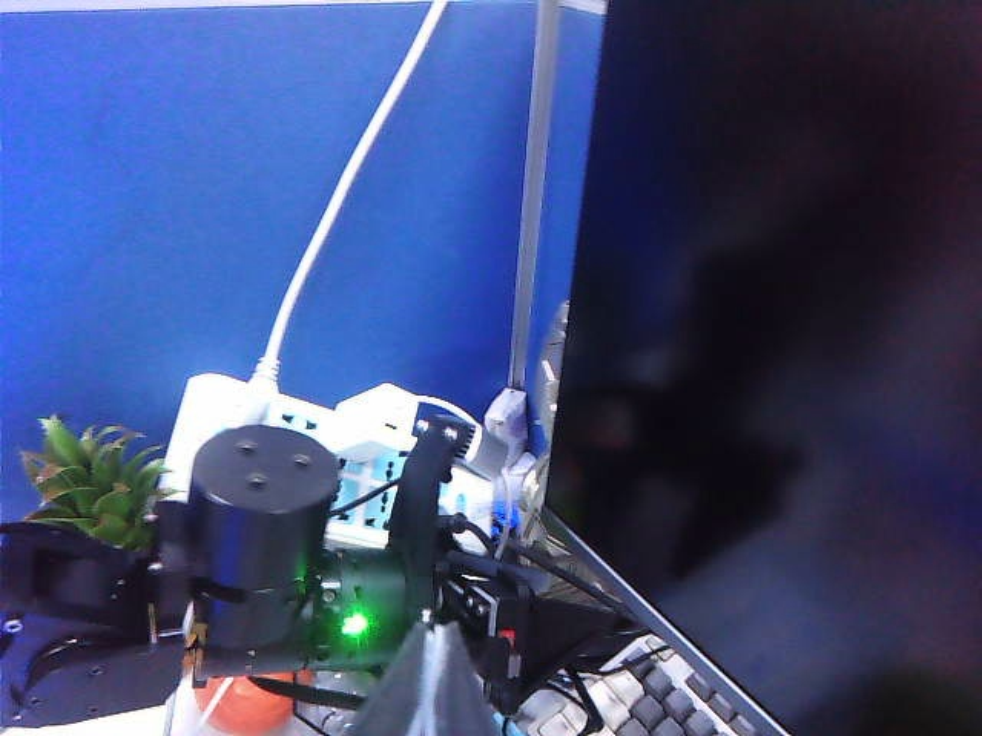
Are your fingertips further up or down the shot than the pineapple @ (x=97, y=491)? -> down
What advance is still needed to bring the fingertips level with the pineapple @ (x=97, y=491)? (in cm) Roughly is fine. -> 26 centimeters
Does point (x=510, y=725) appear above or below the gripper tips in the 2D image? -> below
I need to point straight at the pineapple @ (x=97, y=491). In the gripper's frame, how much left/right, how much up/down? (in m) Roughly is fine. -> left by 0.25 meters, down by 0.21 meters
